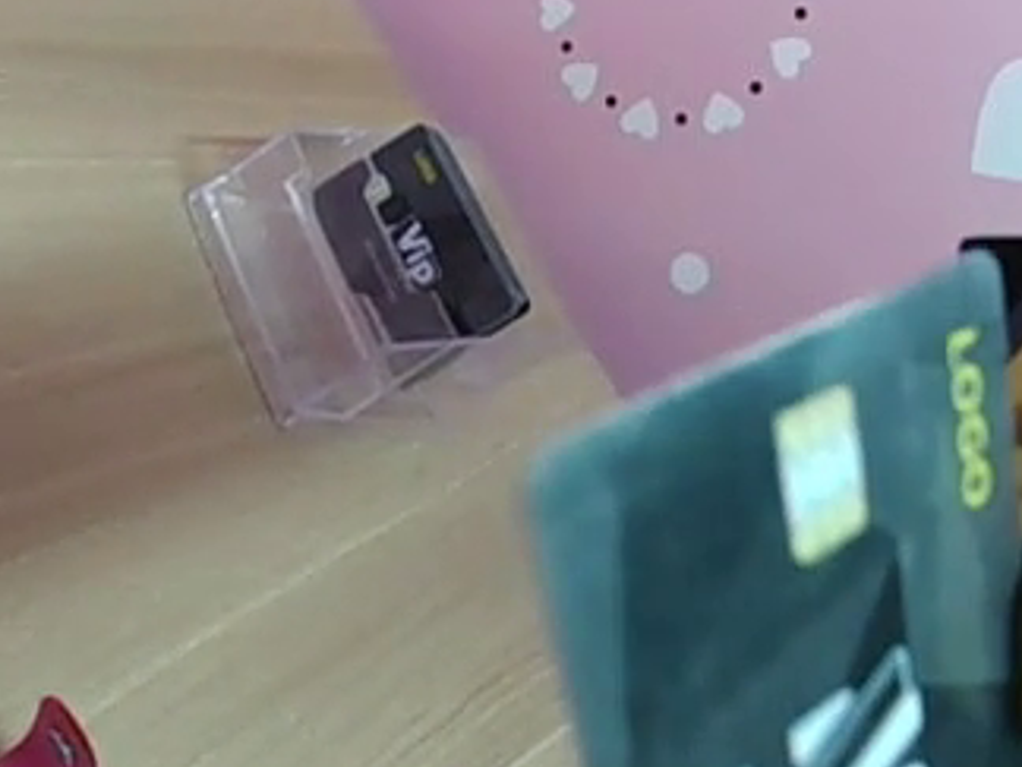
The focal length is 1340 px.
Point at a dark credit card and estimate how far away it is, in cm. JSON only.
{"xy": [408, 235], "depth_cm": 48.5}
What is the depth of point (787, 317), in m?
0.71
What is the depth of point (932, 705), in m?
0.11
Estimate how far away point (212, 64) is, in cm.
52.3
